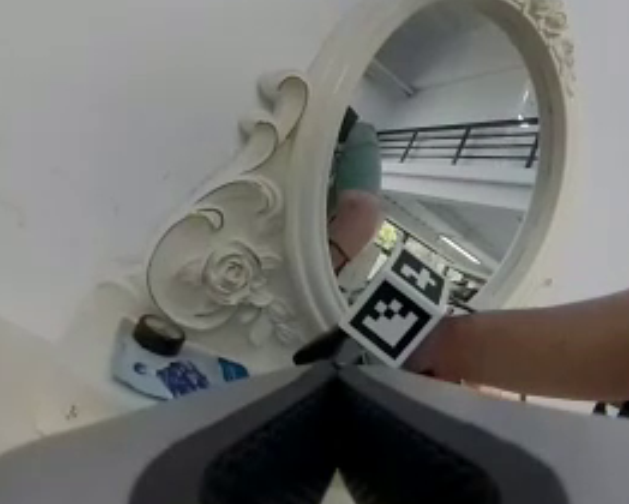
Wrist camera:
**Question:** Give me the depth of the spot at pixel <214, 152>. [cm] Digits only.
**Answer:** 40.0

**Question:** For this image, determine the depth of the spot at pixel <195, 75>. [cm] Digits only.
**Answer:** 36.8

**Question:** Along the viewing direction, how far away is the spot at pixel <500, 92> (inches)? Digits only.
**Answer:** 23.1

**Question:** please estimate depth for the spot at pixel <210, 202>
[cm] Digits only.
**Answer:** 37.8

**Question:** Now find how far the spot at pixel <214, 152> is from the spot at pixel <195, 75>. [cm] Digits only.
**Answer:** 9.2

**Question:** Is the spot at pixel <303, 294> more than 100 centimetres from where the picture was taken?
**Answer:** no

